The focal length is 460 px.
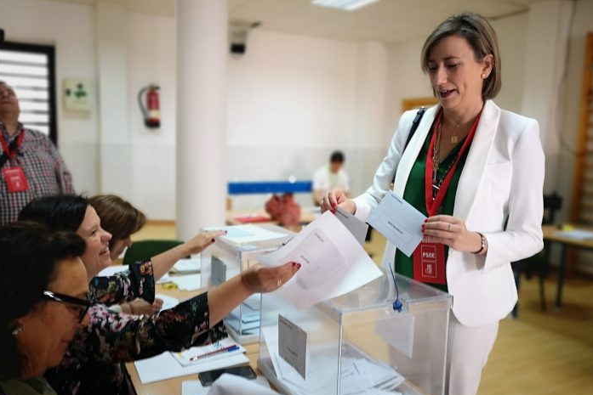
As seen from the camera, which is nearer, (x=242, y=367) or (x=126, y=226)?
(x=242, y=367)

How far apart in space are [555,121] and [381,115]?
9.91 ft

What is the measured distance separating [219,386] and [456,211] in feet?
2.40

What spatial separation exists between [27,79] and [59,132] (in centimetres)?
76

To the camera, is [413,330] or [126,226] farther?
[126,226]

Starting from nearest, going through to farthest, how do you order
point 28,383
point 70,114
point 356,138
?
1. point 28,383
2. point 70,114
3. point 356,138

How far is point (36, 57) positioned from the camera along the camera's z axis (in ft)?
19.3

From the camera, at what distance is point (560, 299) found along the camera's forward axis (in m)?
4.09

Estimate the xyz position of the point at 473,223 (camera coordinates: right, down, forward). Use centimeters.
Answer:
(46, 7, 119)

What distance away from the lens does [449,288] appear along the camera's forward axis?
1194 mm

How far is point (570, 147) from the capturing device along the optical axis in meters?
5.29

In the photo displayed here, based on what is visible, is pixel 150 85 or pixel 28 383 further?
pixel 150 85

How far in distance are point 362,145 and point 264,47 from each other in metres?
2.32

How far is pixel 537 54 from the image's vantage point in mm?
5355

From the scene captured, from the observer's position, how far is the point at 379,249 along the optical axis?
6299 mm

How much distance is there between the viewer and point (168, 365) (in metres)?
1.33

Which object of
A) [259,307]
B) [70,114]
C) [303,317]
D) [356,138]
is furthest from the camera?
[356,138]

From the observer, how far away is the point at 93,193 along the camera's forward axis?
6424mm

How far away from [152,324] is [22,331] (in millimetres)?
281

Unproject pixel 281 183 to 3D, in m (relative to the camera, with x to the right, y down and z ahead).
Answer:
(-0.17, -0.16, 5.04)

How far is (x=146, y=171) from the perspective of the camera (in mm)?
6545

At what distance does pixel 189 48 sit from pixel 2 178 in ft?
4.69

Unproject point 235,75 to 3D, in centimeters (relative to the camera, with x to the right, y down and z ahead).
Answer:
(-94, -188, 703)
